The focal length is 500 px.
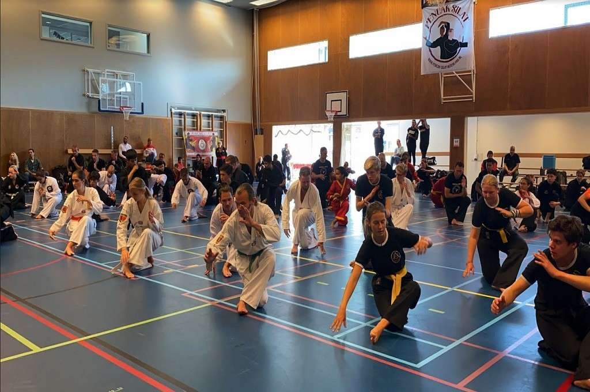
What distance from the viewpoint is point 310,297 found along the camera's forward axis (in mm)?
5879

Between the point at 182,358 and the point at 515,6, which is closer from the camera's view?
the point at 182,358

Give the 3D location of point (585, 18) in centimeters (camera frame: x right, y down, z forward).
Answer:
(924, -563, 1585)

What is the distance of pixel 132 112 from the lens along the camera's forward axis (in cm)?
2161

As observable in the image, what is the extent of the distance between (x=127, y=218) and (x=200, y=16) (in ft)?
63.5

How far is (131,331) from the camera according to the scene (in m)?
4.72

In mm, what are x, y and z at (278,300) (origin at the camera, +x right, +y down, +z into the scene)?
(-197, 1207, 5789)

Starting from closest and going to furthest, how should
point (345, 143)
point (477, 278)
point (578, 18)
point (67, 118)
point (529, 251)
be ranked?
point (477, 278)
point (529, 251)
point (578, 18)
point (67, 118)
point (345, 143)

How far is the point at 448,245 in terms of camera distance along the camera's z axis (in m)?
9.17

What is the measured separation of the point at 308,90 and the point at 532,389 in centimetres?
2113

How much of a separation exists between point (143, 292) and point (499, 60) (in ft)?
52.1

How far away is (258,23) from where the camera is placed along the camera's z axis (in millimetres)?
25969

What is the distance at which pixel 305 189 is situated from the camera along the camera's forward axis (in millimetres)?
8797

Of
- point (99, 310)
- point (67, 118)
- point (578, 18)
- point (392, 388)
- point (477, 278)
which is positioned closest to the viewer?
point (392, 388)

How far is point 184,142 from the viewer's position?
2344 centimetres

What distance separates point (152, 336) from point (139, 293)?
58.9 inches

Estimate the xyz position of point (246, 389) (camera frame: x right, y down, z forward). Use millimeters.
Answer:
(-344, 1383, 3568)

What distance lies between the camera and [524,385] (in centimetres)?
362

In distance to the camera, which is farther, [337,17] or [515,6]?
[337,17]

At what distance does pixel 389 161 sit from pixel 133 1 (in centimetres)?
1394

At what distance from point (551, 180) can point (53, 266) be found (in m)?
10.7

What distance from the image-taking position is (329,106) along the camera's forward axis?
22781 mm

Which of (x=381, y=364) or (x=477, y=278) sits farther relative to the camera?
(x=477, y=278)
